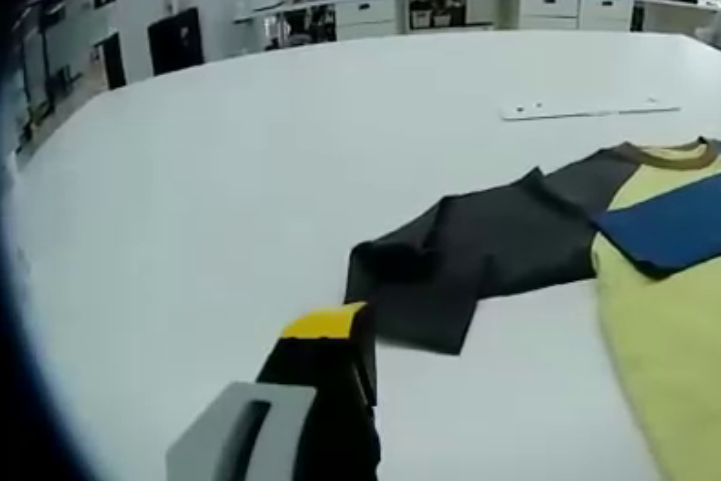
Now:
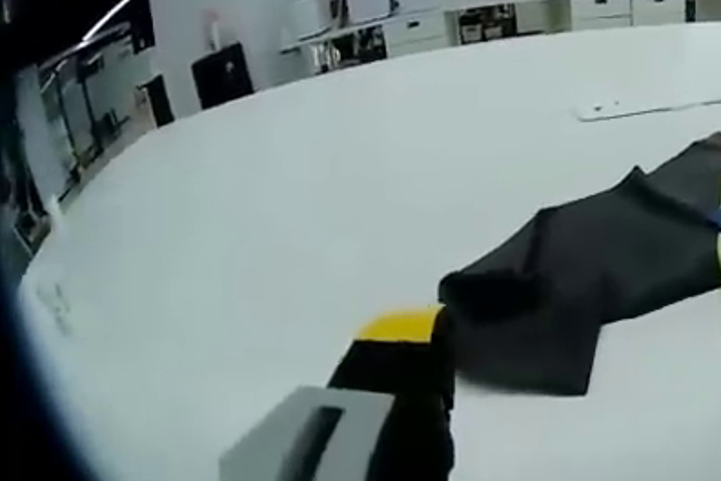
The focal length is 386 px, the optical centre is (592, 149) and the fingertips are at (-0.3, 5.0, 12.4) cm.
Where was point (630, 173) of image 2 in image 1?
[530, 173]
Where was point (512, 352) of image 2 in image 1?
[404, 313]
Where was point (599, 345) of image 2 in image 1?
[476, 315]
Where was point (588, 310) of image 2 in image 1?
[471, 286]
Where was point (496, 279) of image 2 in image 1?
[398, 251]
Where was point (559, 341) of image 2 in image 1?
[443, 308]
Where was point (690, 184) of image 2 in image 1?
[584, 188]
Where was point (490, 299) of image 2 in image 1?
[391, 267]
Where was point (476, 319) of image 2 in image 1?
[378, 282]
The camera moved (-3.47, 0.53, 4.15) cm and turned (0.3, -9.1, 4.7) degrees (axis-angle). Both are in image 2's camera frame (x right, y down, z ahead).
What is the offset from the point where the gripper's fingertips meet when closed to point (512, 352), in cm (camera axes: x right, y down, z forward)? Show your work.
Same point in image 1: (404, 313)
Lens distortion: too large to triangulate
Depth by eye ≈ 19.6 cm
Right of the camera ≈ -4.6 cm
Down from the camera ≈ 11.7 cm
From the fingertips = (right, down, depth) - fingertips = (-4.6, 11.7, 19.6) - (-0.3, 5.0, 12.4) = (-4.3, 6.7, 7.2) cm
Between the fingers? no
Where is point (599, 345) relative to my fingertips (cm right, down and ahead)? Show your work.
Same point in image 1: (476, 315)
Lens distortion: too large to triangulate
Depth by eye ≈ 20.7 cm
Right of the camera ≈ 0.4 cm
Down from the camera ≈ 11.6 cm
From the fingertips = (right, down, depth) - fingertips = (0.4, 11.6, 20.7) - (-0.3, 5.0, 12.4) = (0.7, 6.6, 8.3) cm
Between the fingers? no
